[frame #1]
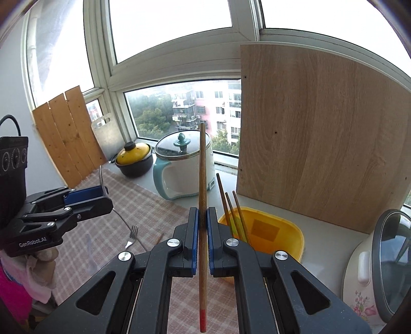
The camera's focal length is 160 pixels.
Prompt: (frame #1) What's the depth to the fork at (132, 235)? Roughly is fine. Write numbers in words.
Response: three hundred eighty-six millimetres

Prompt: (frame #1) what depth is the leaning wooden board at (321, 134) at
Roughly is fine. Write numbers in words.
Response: two hundred sixty-one millimetres

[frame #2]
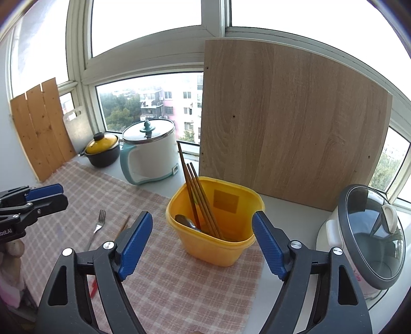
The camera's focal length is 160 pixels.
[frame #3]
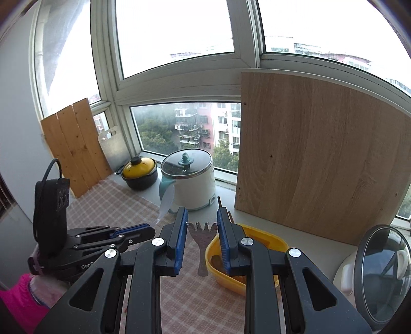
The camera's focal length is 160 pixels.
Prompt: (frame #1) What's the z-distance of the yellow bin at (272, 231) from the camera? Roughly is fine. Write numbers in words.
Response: two hundred forty-nine millimetres

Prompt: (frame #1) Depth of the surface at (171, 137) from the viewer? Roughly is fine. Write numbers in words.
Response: four hundred ninety-three millimetres

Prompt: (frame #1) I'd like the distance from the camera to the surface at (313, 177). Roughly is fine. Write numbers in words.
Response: three hundred eleven millimetres

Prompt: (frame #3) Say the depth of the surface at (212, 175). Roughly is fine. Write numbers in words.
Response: four hundred ninety-six millimetres

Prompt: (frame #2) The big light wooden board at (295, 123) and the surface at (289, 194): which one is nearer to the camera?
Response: the big light wooden board at (295, 123)

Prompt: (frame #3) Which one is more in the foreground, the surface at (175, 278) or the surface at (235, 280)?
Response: the surface at (235, 280)

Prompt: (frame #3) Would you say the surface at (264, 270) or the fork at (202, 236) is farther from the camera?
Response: the fork at (202, 236)

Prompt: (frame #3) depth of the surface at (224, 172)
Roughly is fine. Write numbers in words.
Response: six hundred forty-four millimetres

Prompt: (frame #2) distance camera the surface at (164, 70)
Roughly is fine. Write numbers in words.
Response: four hundred thirty-seven millimetres

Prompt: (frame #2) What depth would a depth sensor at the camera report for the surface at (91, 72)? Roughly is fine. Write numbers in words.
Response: four hundred ninety-seven millimetres

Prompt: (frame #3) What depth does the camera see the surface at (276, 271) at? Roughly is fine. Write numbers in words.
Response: sixty-two millimetres

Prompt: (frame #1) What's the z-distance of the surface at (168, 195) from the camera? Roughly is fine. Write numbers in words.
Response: four hundred forty-one millimetres

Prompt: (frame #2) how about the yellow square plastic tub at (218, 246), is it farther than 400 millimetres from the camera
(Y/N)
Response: N

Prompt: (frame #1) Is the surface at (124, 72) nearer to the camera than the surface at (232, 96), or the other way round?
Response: the surface at (232, 96)

